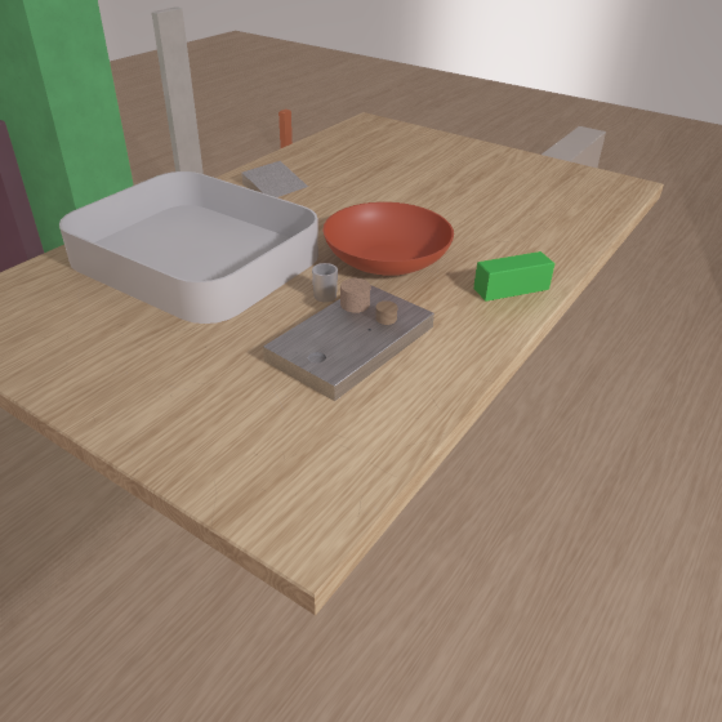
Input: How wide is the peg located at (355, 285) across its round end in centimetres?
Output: 3.8 cm.
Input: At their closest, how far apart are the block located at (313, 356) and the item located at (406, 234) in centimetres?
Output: 2.5 cm.
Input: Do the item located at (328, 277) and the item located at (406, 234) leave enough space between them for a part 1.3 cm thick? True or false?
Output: True.
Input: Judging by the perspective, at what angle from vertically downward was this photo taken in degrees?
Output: 52 deg.
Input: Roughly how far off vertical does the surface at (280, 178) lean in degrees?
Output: 73 deg.
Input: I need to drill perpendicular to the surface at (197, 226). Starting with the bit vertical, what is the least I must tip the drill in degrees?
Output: 0 deg.
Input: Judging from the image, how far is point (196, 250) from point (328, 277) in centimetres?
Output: 24.7 cm.
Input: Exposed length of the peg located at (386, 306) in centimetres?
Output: 1.8 cm.
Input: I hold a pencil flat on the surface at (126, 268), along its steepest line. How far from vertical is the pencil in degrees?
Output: 0 deg.
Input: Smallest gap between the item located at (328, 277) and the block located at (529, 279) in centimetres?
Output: 19.3 cm.
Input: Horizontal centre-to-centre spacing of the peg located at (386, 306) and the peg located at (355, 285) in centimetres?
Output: 5.0 cm.
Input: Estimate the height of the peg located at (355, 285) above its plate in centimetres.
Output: 2.8 cm.
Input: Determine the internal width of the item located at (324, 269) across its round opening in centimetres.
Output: 2.9 cm.
